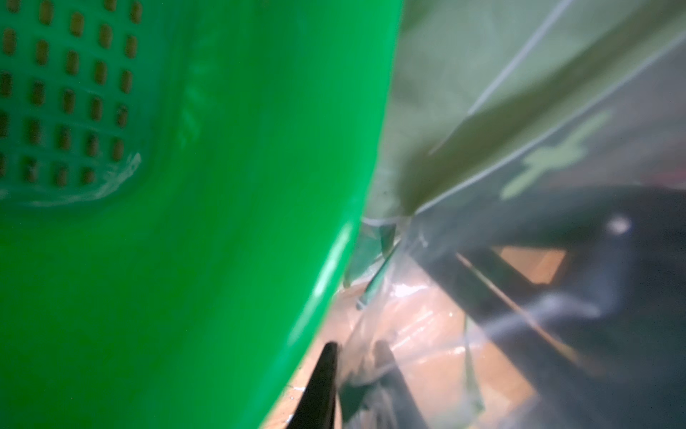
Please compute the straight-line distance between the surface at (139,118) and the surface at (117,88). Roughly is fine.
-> 1cm
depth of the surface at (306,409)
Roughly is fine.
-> 6cm
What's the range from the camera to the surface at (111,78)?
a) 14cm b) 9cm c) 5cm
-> b
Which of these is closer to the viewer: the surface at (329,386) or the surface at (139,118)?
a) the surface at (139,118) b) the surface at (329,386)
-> b
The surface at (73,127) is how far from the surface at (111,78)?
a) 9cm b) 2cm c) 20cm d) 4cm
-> b
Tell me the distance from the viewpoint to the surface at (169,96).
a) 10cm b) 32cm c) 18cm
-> a
